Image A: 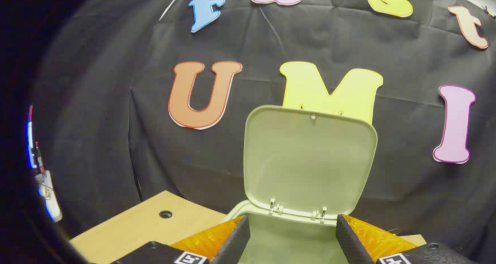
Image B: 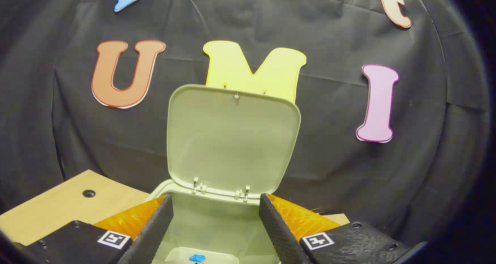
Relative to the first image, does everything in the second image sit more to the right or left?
Left
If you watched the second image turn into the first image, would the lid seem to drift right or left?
Right
